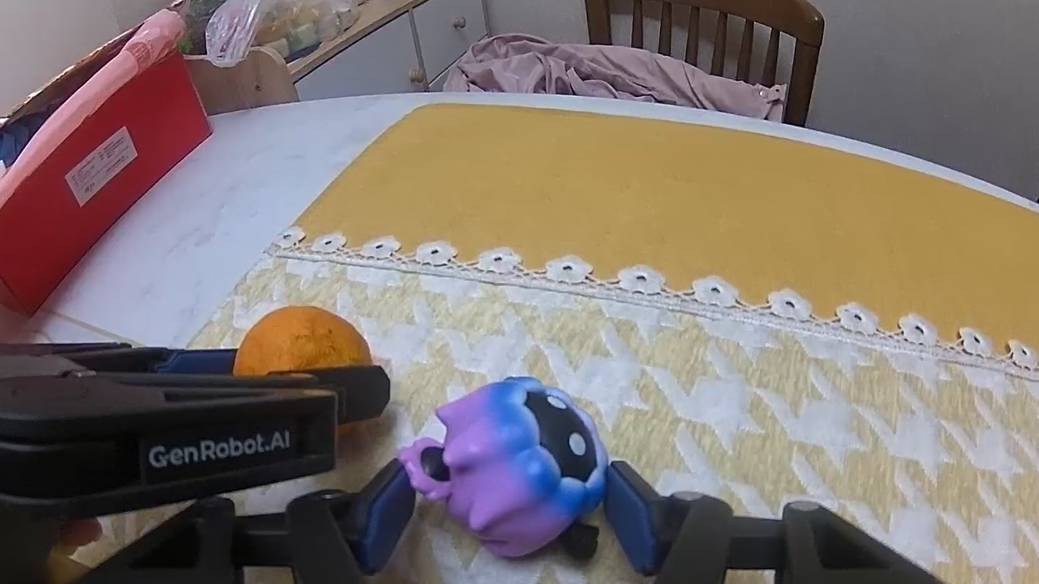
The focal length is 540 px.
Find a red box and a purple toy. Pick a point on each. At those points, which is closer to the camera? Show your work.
Red box: pixel (91, 179), depth ~ 35.2 cm
Purple toy: pixel (517, 467), depth ~ 12.2 cm
Depths: 12.2 < 35.2
Closer to the camera: purple toy
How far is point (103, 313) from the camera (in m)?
0.300
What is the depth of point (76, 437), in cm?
6.9
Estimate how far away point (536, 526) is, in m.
0.125
